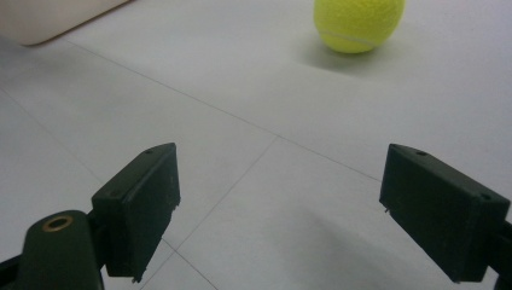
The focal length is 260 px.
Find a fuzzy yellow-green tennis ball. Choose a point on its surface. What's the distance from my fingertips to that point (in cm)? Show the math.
Where the fingertips would meet: pixel (276, 160), depth ≈ 11.2 cm
Fuzzy yellow-green tennis ball: pixel (356, 23), depth ≈ 18.8 cm
Ahead = object depth − fingertip depth = 18.8 − 11.2 = 7.6 cm
Right of the fingertips ≈ 6.4 cm
Down from the fingertips ≈ -9.4 cm
Straight-line distance = √(ahead² + right² + down²) = √(7.6² + 6.4² + (-9.4)²) = 13.7 cm
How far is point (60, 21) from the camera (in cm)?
32.2
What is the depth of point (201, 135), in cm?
18.6
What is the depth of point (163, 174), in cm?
8.3
